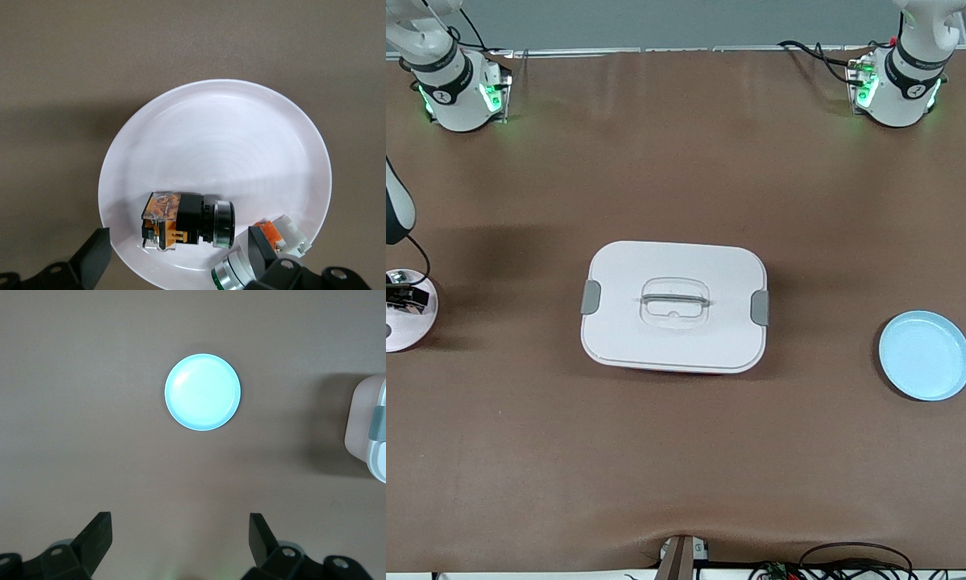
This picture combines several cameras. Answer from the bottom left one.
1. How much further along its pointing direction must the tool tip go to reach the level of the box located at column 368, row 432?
0.285 m
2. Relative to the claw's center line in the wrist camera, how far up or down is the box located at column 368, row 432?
0.048 m up
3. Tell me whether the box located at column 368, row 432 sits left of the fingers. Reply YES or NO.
NO
